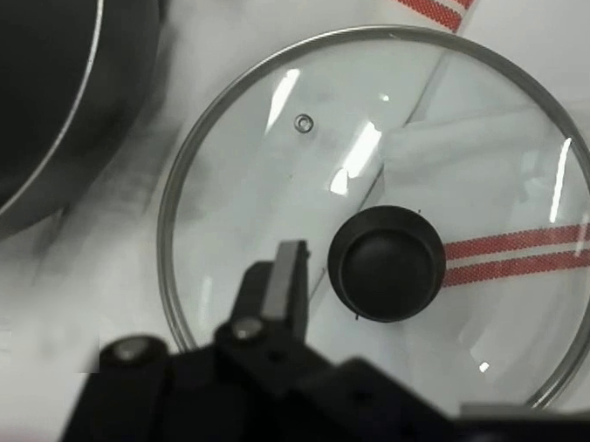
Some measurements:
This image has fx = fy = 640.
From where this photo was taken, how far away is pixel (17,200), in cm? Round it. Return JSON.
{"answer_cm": 27}
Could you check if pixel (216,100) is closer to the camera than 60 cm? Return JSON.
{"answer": true}
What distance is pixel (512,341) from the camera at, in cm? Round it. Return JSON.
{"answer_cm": 36}
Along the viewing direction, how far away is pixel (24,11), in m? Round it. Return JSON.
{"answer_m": 0.37}
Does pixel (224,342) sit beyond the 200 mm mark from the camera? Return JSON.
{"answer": false}
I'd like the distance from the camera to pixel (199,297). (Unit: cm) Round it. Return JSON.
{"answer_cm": 38}
